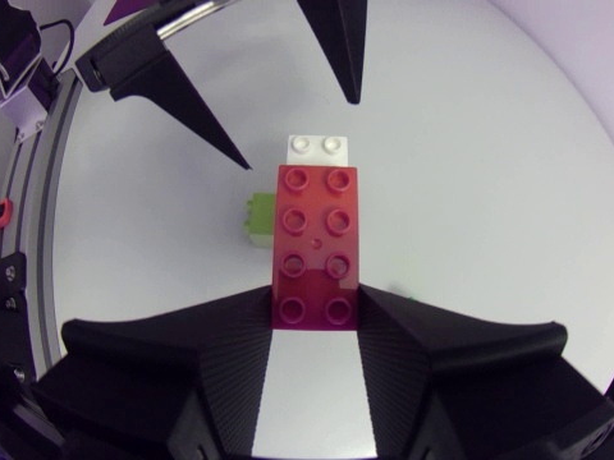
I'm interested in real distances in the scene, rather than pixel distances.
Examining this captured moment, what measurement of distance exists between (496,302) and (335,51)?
8.94 inches

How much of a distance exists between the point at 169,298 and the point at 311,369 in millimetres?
119

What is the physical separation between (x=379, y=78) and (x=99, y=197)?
1.066 feet

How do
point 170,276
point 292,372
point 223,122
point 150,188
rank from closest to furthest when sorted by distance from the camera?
point 292,372 → point 170,276 → point 150,188 → point 223,122

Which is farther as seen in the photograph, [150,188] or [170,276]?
[150,188]

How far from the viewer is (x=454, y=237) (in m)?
0.225

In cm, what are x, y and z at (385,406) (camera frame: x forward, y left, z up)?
(6.5, -2.0, -4.7)

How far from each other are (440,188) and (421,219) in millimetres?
39

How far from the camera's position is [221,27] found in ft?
1.084

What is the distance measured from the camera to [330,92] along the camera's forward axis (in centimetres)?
28.0

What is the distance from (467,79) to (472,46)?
0.113 m

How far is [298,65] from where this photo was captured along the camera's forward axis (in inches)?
11.62

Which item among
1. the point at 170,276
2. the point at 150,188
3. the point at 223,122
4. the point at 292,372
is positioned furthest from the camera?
the point at 223,122

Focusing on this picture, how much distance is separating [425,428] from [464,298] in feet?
0.656

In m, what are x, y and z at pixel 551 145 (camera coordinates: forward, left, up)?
(0.273, -0.325, 0.109)

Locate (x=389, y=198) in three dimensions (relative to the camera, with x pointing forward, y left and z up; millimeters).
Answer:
(237, -69, 26)

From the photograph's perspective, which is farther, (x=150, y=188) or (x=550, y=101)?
(x=550, y=101)

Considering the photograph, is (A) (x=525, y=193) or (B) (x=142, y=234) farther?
(A) (x=525, y=193)

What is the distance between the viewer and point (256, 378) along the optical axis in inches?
3.17

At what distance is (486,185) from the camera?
0.801 feet

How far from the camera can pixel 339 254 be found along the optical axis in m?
0.110

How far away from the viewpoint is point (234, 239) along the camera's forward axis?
222 mm

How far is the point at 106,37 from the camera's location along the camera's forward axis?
0.083 meters
